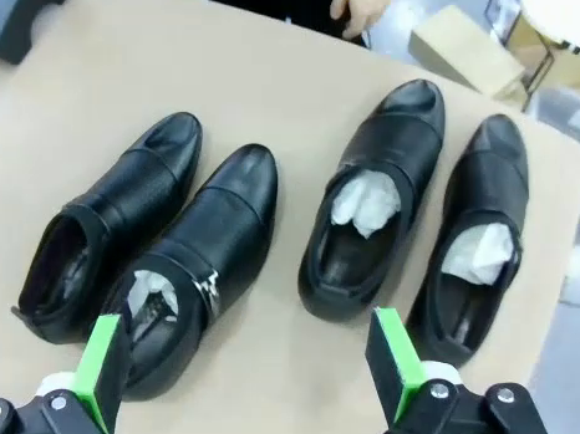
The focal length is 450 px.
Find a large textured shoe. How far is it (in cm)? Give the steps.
Pixel: (370, 205)
Edges: (329, 182), (414, 214)
Size in pixels = sqrt((414 - 329)^2 + (214 - 182)^2) = 91 px
True size: about 7.6 cm
Depth = focal length * true size / size in pixels = 450 * 7.6 / 91 = 37.6 cm
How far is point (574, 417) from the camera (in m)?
1.045
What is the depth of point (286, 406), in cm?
38.4
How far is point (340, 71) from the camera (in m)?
0.502
